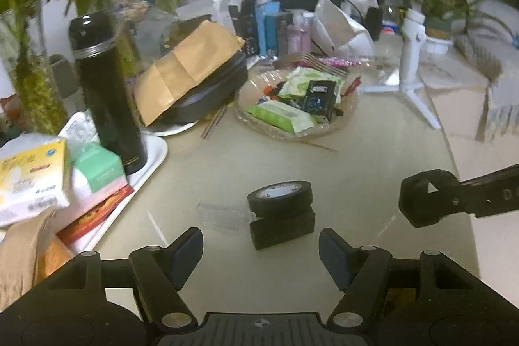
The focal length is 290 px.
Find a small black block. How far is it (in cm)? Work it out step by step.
Pixel: (283, 229)
Edges: (250, 236), (314, 220)
Span in pixels = sqrt((314 - 250)**2 + (236 - 220)**2) = 66 px
Real span ~ 7.1 cm
Depth = focal length * real span / span in pixels = 290 * 7.1 / 66 = 31.2 cm
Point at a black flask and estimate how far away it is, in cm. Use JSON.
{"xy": [107, 94], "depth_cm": 33.9}
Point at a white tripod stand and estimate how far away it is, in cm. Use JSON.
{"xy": [412, 63], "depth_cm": 48.9}
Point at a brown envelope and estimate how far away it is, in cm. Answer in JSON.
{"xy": [185, 71], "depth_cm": 44.6}
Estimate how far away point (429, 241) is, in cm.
29.2
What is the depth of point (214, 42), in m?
0.45
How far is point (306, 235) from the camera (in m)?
0.32
